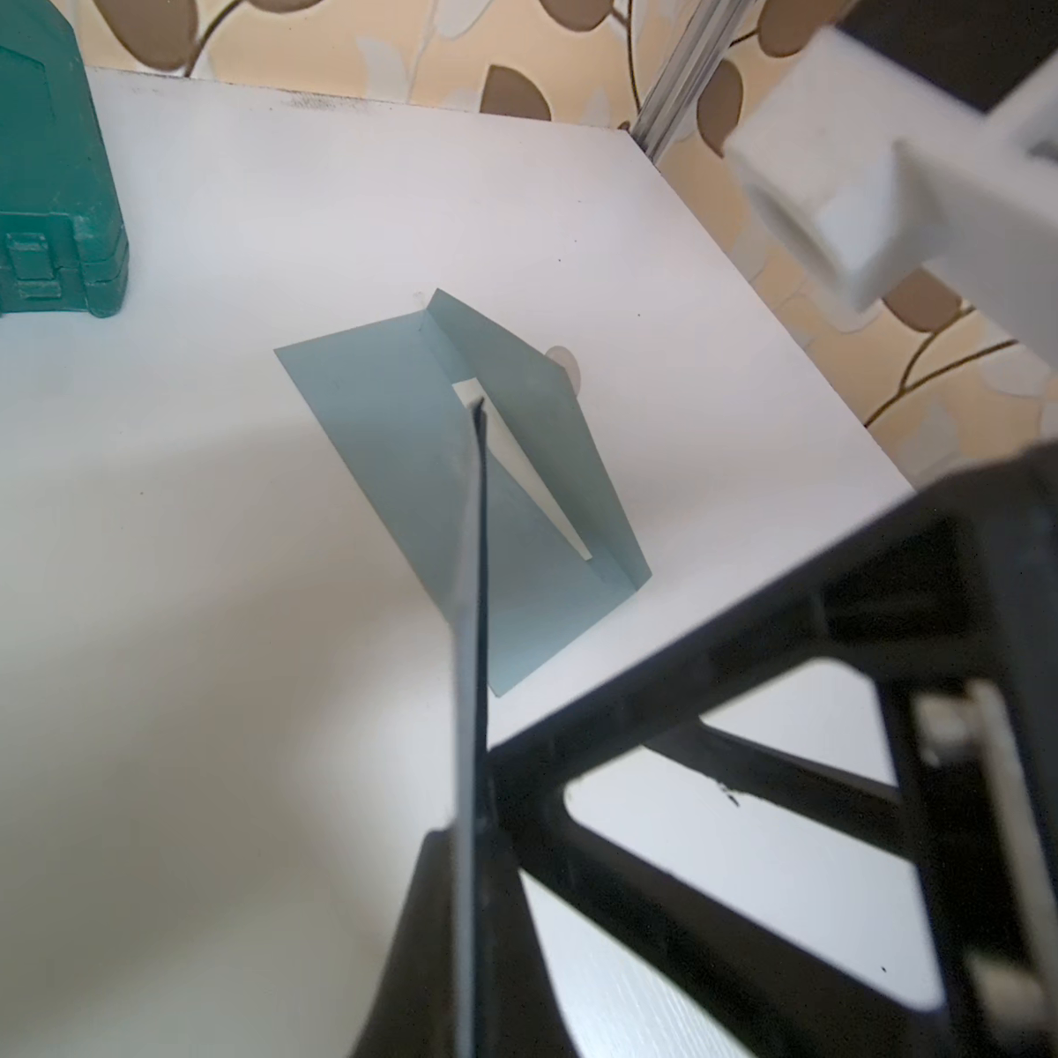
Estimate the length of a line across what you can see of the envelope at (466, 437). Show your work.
Real size: about 21.8 cm
Opposite edges: (390, 319), (590, 627)
Size in pixels = sqrt((590 - 390)^2 + (627 - 319)^2) = 367 px
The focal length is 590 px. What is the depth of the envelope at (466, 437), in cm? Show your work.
Depth = focal length * real size / size in pixels = 590 * 21.8 / 367 = 35.0 cm
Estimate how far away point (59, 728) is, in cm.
21.6
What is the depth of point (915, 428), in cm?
56.0
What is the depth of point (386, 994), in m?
0.063
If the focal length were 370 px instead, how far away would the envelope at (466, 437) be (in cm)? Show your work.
Depth = focal length * real size / size in pixels = 370 * 21.8 / 367 = 22.0 cm
